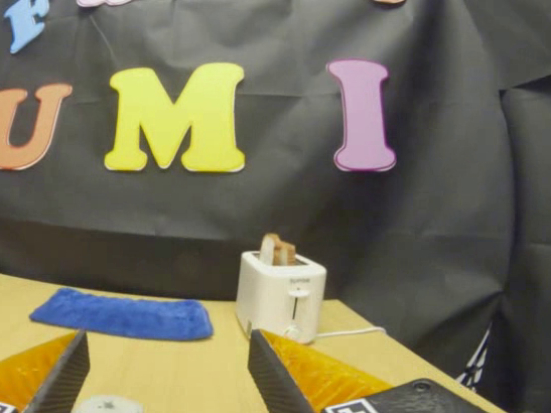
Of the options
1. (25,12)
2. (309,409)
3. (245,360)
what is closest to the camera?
(309,409)

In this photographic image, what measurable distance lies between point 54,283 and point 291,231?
25.29 inches

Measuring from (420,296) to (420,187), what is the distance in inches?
12.06

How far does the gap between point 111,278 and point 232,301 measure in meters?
0.31

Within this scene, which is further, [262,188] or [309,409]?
[262,188]

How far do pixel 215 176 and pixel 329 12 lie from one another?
0.63m

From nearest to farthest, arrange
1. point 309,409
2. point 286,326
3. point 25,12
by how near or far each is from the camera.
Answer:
point 309,409 → point 286,326 → point 25,12

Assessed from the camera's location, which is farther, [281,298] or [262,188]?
[262,188]

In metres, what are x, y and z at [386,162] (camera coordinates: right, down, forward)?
(0.266, -0.109, 0.718)

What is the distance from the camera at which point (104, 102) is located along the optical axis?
2.378 ft

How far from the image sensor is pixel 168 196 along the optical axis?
72.4 cm

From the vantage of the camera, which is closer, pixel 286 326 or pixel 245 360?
pixel 245 360

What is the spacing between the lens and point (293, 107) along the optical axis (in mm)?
741

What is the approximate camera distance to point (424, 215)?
0.75 metres

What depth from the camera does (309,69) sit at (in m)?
0.74

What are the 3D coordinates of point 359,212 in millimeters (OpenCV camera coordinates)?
(203, 16, 753)

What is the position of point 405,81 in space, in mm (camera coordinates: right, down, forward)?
(361, -346, 726)

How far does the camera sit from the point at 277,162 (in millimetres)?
740

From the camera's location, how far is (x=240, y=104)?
0.74m

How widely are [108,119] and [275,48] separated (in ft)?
1.63

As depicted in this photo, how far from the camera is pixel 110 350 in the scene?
0.43m

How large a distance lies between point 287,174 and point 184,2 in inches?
26.19

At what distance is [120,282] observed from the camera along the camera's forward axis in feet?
2.31
